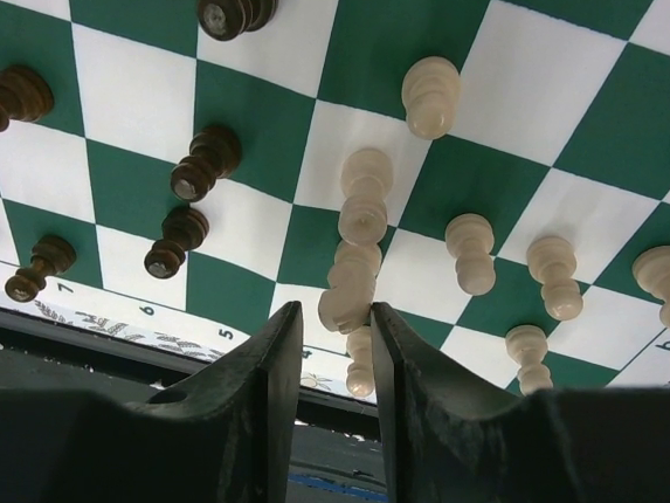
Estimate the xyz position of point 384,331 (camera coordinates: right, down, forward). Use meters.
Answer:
(0.013, 0.021, 0.119)

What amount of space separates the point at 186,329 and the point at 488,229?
5.50 inches

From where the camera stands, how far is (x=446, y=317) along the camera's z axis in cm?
18.3

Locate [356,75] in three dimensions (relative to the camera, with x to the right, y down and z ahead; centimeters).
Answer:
(0.6, -5.0, 12.9)

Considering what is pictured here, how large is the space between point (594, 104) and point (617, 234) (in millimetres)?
47

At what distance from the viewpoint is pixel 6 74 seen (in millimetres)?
138

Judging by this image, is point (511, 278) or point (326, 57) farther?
point (511, 278)

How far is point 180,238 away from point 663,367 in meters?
0.197

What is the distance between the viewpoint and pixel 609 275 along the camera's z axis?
0.160 meters

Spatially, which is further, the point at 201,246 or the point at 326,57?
the point at 201,246

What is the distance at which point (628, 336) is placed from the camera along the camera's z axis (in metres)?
0.176

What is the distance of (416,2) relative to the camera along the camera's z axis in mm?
116

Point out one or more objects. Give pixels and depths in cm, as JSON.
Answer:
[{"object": "cream knight", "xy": [349, 290], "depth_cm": 14.7}]

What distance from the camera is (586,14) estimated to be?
11.3cm

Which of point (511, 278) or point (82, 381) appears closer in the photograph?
point (511, 278)

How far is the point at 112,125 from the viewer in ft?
0.493

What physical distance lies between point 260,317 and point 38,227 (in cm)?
9.6

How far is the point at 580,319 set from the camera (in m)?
0.174
